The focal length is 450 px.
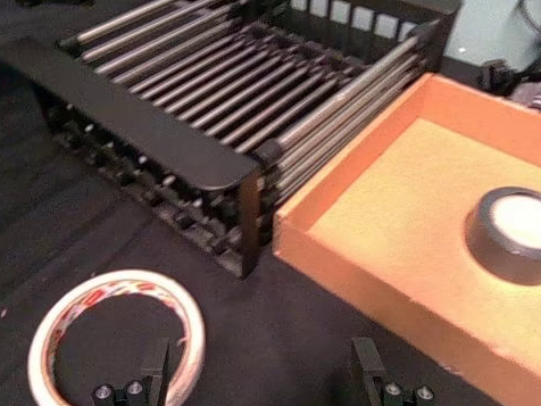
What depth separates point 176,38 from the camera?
40.6 centimetres

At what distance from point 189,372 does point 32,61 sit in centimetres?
22.1

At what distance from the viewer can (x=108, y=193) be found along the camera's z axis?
32.4 cm

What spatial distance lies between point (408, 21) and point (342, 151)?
14.0cm

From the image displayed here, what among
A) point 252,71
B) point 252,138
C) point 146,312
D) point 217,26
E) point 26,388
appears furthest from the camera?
point 217,26

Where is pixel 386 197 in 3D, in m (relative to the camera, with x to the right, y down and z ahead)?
(0.083, -0.004, 0.324)

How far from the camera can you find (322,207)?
0.303 meters

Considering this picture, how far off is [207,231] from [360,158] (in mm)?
120

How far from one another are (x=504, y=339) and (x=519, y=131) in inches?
6.69

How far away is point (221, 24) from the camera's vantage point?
448 mm

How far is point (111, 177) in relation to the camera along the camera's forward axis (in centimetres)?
32.7

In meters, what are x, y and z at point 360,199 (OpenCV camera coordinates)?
(0.064, -0.002, 0.323)

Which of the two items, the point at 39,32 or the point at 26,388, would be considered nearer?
the point at 26,388

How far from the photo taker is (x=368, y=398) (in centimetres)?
15.7

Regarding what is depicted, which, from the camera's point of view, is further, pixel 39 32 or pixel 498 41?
pixel 39 32

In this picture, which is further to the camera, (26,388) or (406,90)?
(406,90)

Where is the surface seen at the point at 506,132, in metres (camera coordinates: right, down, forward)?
(0.180, -0.054, 0.353)

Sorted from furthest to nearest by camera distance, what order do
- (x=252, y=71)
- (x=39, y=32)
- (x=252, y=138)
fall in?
(x=39, y=32), (x=252, y=71), (x=252, y=138)

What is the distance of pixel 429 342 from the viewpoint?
236mm

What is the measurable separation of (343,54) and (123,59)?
0.198m

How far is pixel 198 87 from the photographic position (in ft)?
1.340

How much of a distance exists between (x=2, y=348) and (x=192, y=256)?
0.392 feet

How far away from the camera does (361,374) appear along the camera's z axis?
16.5cm
